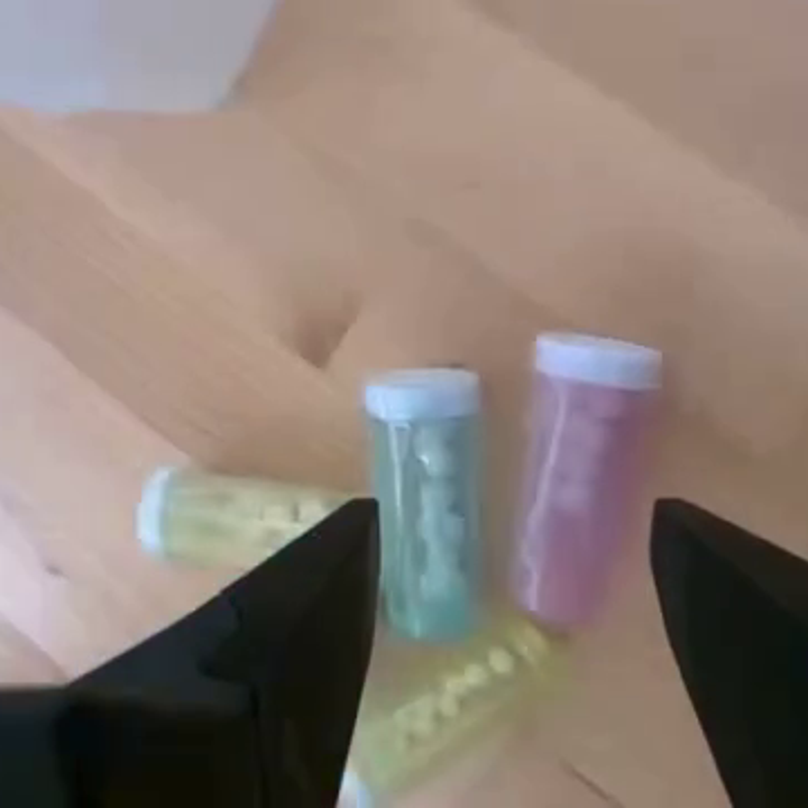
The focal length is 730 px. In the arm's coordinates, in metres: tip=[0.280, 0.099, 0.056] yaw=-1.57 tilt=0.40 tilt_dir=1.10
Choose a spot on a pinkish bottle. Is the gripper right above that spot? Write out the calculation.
Pinkish bottle: pixel (595, 373)
Spot straight below the gripper: (598, 451)
Gap right in the picture ≈ -0.001 m
Gap up in the picture ≈ 0.018 m
Picture right, in the arm's axes = (cos(yaw), sin(yaw)) = (cos(-1.57), sin(-1.57)) = (0.001, -1.000)
Picture up, in the arm's axes = (-sin(yaw), cos(yaw)) = (1.000, 0.001)
Move = gap right × picture right + gap up × picture up = -0.001 × (0.001, -1.000) + 0.018 × (1.000, 0.001) = (0.018, 0.001) m
Goal = tip + move = (0.280, 0.099) + (0.018, 0.001) = (0.298, 0.100) m
Length of the move = √(0.018² + 0.001²) = 0.018 m
Lined up (within 0.02 m)? 0.018 < 0.02, so yes
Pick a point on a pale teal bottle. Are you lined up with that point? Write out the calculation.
Pale teal bottle: pixel (423, 402)
Spot straight below the gripper: (598, 451)
Gap right in the picture ≈ -0.037 m
Gap up in the picture ≈ 0.010 m
Picture right, in the arm's axes = (cos(yaw), sin(yaw)) = (cos(-1.57), sin(-1.57)) = (0.001, -1.000)
Picture up, in the arm's axes = (-sin(yaw), cos(yaw)) = (1.000, 0.001)
Move = gap right × picture right + gap up × picture up = -0.037 × (0.001, -1.000) + 0.010 × (1.000, 0.001) = (0.010, 0.037) m
Goal = tip + move = (0.280, 0.099) + (0.010, 0.037) = (0.290, 0.136) m
Length of the move = √(0.010² + 0.037²) = 0.038 m
Lined up (within 0.02 m)? 0.038 ≥ 0.02, so no
